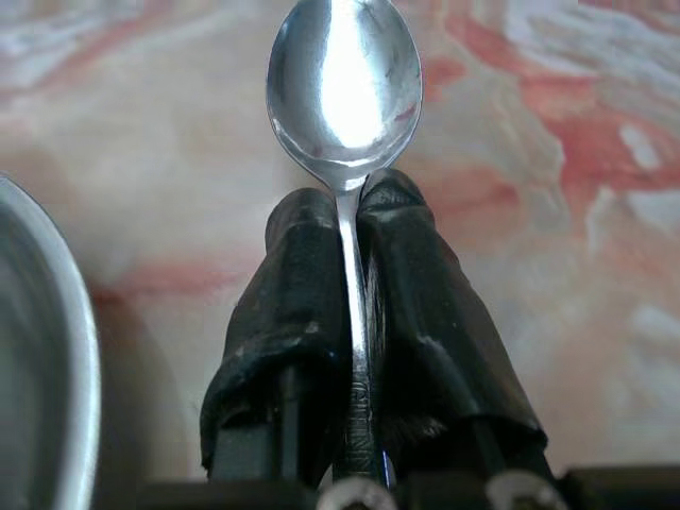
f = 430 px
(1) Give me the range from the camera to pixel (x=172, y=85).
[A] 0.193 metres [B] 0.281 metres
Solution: A
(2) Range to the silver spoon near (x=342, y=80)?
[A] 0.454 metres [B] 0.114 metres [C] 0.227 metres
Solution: B
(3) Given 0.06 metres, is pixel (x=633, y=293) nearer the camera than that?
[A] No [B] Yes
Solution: A
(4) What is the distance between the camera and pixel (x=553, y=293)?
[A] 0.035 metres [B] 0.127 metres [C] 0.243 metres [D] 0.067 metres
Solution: B
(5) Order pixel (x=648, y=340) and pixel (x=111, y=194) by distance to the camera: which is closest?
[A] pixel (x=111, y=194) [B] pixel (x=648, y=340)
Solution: B
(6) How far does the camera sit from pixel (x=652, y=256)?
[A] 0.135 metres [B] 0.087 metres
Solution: A
